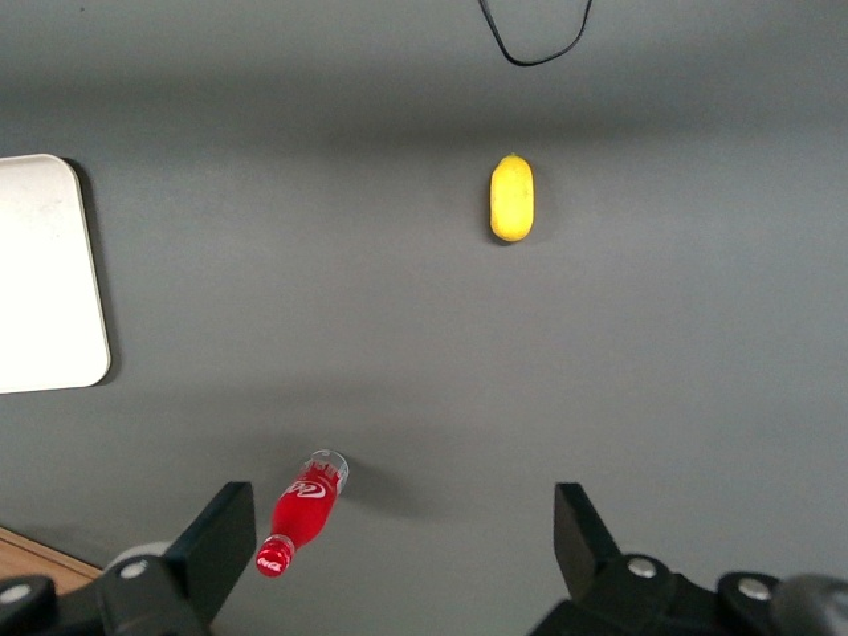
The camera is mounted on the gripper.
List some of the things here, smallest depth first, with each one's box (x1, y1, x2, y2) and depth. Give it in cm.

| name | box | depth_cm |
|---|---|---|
| red coca-cola bottle | [256, 449, 348, 578] | 48.8 |
| yellow oblong object | [490, 154, 534, 242] | 50.7 |

